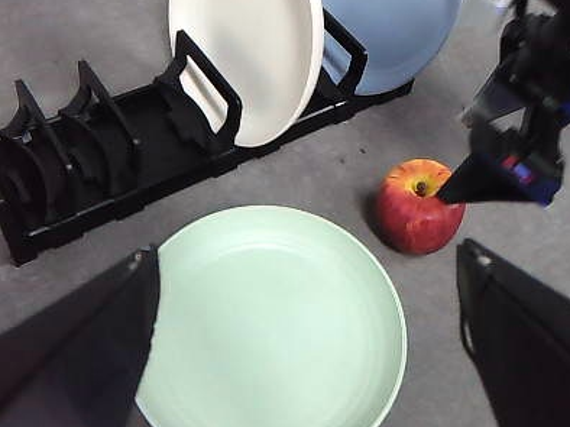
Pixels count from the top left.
### If the camera pans left, will the rack seen at (70, 172) drift toward the middle of the frame?
yes

### To keep a napkin apart from the rack seen at (70, 172), which side of the photo, right or left, should it be placed on?
right

